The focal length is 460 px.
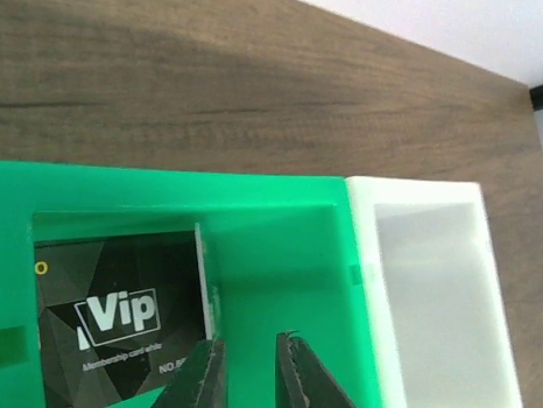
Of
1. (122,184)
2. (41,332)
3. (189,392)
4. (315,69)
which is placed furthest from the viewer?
(315,69)

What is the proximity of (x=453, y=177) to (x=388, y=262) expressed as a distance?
180 millimetres

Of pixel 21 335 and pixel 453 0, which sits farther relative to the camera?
pixel 453 0

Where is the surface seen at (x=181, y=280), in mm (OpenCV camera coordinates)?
(-35, 30, 176)

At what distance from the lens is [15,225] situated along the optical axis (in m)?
0.086

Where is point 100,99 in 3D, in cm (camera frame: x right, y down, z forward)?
(-7.3, -4.4, 19.0)

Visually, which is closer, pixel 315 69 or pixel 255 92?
pixel 255 92

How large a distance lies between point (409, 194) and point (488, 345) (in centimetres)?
10.5

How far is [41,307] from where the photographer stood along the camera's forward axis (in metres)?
0.137

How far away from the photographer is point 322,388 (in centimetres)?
6.9

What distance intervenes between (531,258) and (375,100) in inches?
12.46

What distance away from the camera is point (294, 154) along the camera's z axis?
272mm

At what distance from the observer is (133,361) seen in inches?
6.14

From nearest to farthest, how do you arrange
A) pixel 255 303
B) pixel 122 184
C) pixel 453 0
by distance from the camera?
pixel 122 184
pixel 255 303
pixel 453 0

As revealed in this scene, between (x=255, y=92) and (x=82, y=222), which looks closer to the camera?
(x=82, y=222)

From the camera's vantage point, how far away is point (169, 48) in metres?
0.221

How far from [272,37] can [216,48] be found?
0.160ft

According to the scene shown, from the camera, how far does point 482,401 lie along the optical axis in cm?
24.5

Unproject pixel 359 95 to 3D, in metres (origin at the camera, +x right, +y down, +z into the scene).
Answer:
(0.064, -0.079, 0.335)

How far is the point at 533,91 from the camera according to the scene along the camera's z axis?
67.2cm

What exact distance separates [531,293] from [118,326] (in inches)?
19.48

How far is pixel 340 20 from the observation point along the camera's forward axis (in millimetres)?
336

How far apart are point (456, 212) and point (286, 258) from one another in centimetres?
12.3
